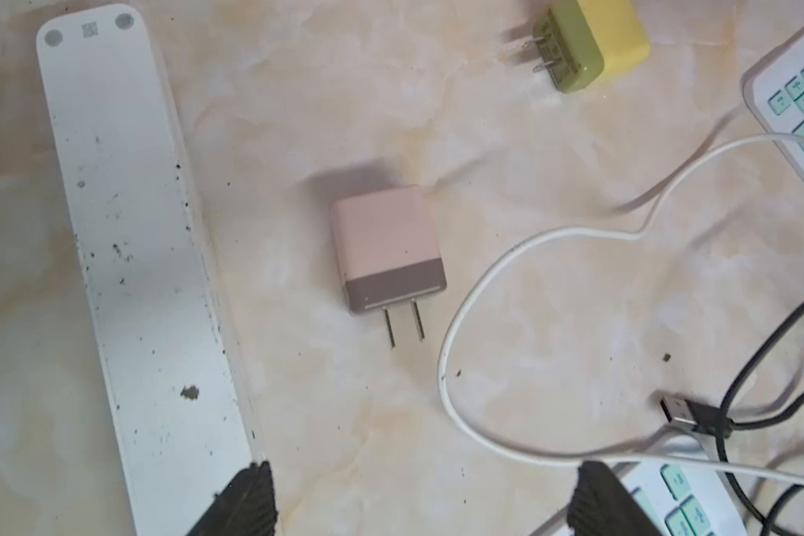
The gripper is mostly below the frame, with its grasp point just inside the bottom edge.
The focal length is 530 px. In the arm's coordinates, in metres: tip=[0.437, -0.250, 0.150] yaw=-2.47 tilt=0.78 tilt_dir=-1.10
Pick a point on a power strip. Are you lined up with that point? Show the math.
Power strip: pixel (143, 233)
Spot straight below the gripper: (352, 422)
Error right in the picture ≈ -0.083 m
Error up in the picture ≈ 0.065 m
Picture right, in the arm's axes = (cos(yaw), sin(yaw)) = (cos(-2.47), sin(-2.47)) = (-0.783, -0.622)
Picture up, in the arm's axes = (-sin(yaw), cos(yaw)) = (0.622, -0.783)
Move = error right × picture right + error up × picture up = -0.083 × (-0.783, -0.622) + 0.065 × (0.622, -0.783) = (0.105, 0.001) m
Goal = tip + move = (0.437, -0.250) + (0.105, 0.001) = (0.542, -0.249) m
Length of the move = √(0.105² + 0.001²) = 0.105 m
Lined up (within 0.02 m)? 0.105 ≥ 0.02, so no
